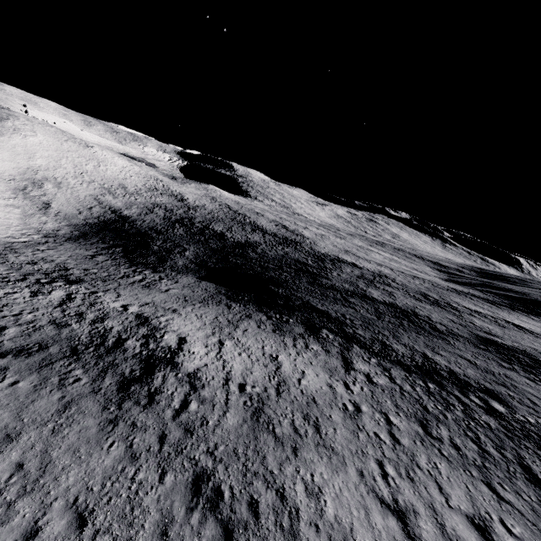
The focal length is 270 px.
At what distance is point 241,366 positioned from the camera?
17.1 metres

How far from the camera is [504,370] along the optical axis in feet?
81.8

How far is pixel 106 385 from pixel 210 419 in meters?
5.19

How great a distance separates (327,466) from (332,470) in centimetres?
23

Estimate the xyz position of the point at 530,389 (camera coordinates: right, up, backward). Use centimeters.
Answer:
(2122, -969, -2208)

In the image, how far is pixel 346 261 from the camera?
7131 centimetres

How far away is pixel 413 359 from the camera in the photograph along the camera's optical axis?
23.7m

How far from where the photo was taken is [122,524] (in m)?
7.31

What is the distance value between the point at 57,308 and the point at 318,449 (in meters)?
20.5

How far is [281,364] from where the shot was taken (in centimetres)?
1841

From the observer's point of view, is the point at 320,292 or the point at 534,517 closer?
the point at 534,517

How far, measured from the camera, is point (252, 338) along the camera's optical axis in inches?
865

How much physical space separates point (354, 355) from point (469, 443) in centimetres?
893

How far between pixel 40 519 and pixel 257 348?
46.4 feet

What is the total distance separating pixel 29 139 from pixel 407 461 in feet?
338

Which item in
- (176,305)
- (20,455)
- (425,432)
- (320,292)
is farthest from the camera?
(320,292)

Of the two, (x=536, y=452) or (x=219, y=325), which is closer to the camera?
(x=536, y=452)

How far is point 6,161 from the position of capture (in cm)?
6231

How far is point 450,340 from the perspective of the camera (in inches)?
1206

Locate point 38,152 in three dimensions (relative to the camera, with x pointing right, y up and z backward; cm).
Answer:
(-6133, 3117, -7150)

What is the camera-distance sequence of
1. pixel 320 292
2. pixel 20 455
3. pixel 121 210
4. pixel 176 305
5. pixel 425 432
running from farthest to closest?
pixel 121 210
pixel 320 292
pixel 176 305
pixel 425 432
pixel 20 455

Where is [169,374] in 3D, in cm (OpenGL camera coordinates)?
(-548, -562, -1469)

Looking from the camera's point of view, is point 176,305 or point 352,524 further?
point 176,305
